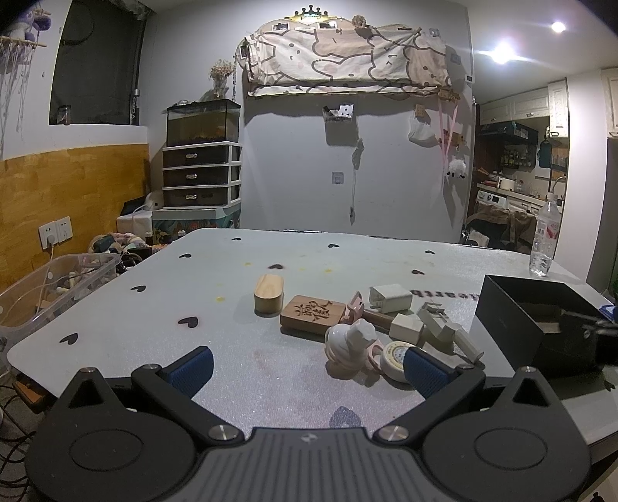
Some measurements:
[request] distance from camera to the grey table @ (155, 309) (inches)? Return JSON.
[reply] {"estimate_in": 15.1}
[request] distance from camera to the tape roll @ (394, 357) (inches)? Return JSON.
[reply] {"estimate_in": 11.3}
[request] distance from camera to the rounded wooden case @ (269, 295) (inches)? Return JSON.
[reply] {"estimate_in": 15.6}
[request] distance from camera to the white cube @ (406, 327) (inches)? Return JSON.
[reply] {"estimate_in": 13.4}
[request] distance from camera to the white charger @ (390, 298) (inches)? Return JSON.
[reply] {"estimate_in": 15.8}
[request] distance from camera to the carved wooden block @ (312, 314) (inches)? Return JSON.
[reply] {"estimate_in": 14.3}
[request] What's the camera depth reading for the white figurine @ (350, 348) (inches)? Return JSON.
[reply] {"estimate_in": 11.4}
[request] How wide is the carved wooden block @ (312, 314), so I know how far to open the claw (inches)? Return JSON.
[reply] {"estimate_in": 3.0}
